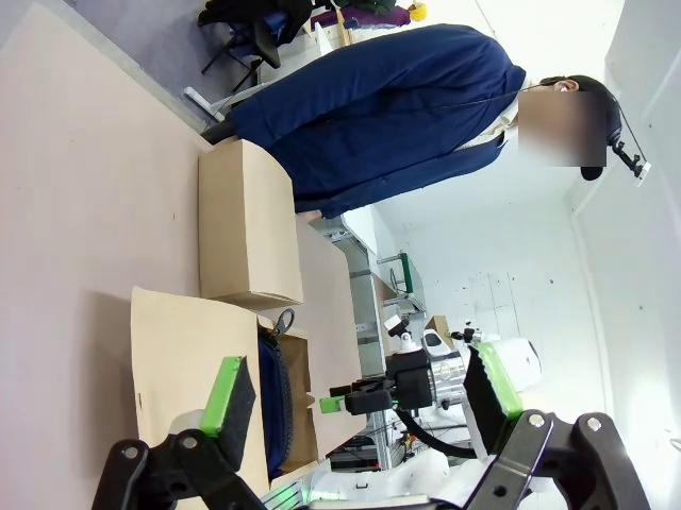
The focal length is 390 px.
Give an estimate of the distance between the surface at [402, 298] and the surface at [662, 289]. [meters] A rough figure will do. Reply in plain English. I get 2.1 metres.
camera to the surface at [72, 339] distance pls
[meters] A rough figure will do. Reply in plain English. 0.3 metres.
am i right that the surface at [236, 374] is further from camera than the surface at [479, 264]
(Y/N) N
